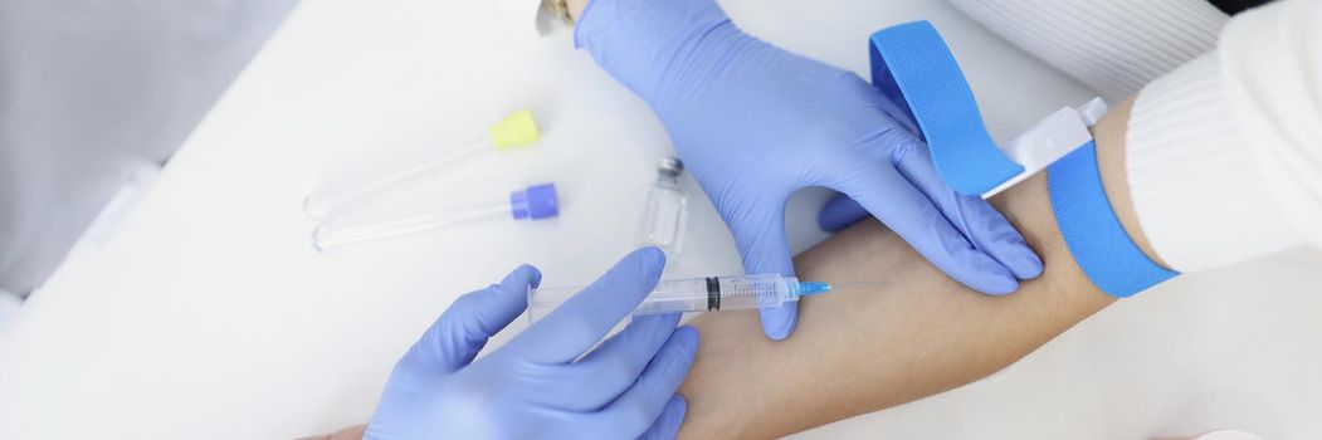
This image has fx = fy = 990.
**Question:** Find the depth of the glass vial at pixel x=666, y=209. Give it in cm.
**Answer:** 40.8 cm.

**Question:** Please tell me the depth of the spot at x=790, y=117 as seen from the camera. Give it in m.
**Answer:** 0.392 m.

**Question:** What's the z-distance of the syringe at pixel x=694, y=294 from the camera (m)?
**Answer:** 0.375 m.

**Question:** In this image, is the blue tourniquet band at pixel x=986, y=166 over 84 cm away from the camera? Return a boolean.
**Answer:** False

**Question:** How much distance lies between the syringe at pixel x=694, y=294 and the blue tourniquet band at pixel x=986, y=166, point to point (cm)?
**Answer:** 11.5 cm.

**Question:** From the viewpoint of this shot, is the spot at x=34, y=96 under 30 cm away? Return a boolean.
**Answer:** False

